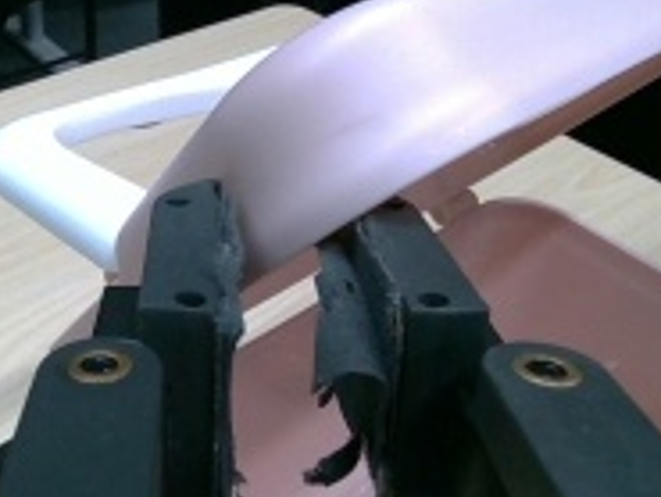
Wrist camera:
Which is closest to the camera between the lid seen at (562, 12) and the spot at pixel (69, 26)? the lid seen at (562, 12)
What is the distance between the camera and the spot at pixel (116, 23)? 214.4 centimeters
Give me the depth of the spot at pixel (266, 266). 10.3 centimeters
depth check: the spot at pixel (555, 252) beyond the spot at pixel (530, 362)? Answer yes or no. yes
